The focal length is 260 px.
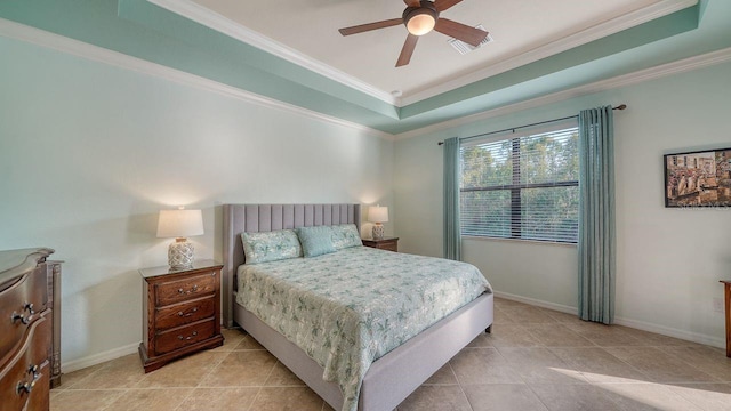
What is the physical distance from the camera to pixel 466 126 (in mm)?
4223

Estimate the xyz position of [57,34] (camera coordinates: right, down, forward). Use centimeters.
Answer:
(-246, -137, 212)

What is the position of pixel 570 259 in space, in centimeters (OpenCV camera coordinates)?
(256, 68, 330)

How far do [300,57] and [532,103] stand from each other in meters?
3.02

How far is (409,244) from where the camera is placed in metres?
5.00

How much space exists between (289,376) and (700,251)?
4.00 meters

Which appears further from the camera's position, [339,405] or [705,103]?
[705,103]

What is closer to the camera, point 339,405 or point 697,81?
point 339,405

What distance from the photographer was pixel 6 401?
32.7 inches

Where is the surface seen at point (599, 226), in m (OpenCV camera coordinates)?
(2.66, 0.24, 3.01)

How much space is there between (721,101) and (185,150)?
5.25m

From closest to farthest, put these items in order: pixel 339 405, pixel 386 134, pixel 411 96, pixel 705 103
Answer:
pixel 339 405 → pixel 705 103 → pixel 411 96 → pixel 386 134

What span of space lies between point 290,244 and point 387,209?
2.11m

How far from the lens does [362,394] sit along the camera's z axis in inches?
57.3

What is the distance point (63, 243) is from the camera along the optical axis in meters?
2.16

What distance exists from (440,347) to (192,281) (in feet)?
7.26

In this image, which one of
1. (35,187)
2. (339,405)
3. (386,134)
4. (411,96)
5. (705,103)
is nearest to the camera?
(339,405)

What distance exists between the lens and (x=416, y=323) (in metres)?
1.91

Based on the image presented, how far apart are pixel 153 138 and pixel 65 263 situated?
4.12ft

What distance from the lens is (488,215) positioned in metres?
4.06

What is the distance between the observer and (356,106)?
358 cm

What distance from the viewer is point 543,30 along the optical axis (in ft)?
8.30

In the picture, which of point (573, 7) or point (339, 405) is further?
point (573, 7)
